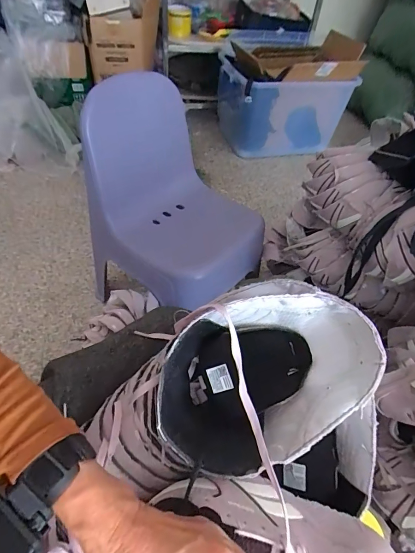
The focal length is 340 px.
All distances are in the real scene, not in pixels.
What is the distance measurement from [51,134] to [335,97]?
121.3cm

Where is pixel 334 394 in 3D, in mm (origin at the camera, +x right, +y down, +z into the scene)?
(104, 97, 277)

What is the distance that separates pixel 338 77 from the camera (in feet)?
4.454

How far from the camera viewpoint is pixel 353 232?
654 millimetres

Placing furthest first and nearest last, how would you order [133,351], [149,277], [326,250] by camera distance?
[149,277]
[326,250]
[133,351]

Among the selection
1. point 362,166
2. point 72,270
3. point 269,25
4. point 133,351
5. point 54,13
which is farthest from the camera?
point 269,25

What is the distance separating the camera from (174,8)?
4.846 ft

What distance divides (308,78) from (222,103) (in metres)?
0.507

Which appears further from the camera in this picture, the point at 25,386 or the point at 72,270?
the point at 72,270

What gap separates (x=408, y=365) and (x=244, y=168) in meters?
1.195

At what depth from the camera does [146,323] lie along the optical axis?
504 millimetres

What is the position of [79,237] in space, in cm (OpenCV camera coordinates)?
(-44.9, -13.7, 119.1)

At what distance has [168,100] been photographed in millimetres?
775

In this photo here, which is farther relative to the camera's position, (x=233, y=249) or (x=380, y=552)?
(x=233, y=249)

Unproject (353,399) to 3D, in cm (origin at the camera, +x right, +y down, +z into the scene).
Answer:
(11.4, 9.6, 26.5)

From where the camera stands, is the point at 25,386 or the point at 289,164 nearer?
the point at 25,386

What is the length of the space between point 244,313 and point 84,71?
158.9 cm

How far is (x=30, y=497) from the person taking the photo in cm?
25.5

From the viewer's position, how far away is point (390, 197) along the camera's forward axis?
60.5 cm

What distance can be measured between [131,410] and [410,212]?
1.677 ft

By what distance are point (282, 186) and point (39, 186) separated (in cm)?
101.2

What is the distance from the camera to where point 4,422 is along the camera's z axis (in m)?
0.260

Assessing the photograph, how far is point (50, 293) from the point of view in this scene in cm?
103.3
